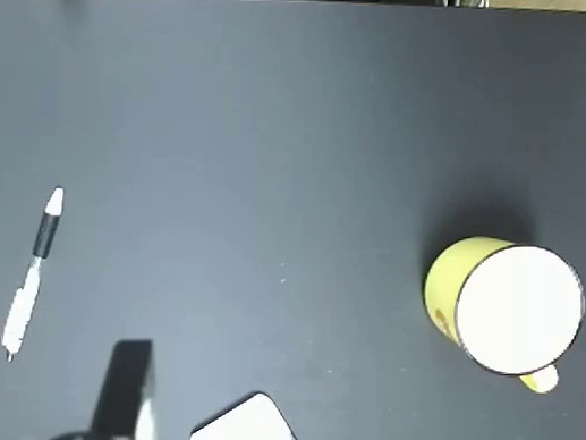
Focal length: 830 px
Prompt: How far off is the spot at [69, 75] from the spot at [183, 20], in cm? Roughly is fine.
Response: approx. 9 centimetres

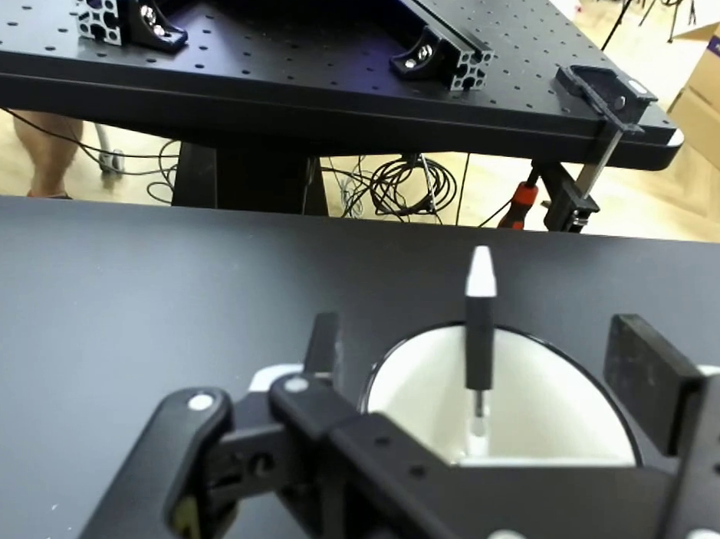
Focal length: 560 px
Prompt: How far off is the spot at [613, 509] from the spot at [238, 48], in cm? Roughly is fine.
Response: approx. 40 centimetres

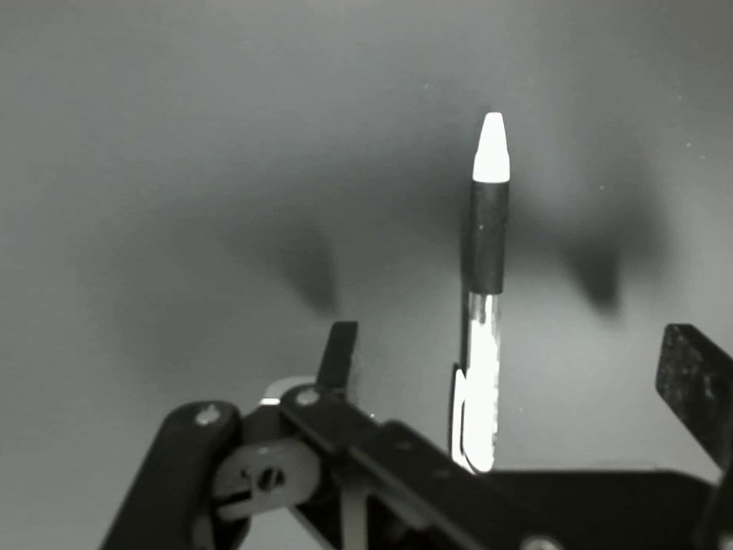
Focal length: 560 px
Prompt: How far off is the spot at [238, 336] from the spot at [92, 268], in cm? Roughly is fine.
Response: approx. 5 centimetres

